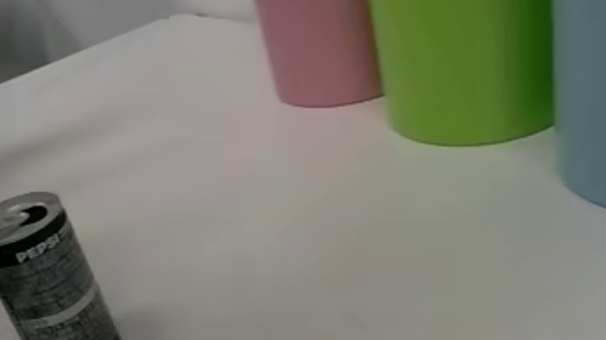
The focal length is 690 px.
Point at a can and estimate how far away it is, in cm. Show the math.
Location: (48, 288)
Opposite edges: (6, 311), (90, 268)
Span in the image = sqrt((90 - 6)^2 + (311 - 268)^2) = 94 px
Physical span ≈ 4.9 cm
Depth = focal length * physical span / span in the image = 690 * 4.9 / 94 = 36.0 cm
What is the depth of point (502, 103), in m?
0.51
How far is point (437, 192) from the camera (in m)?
0.48
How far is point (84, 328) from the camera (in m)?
0.38
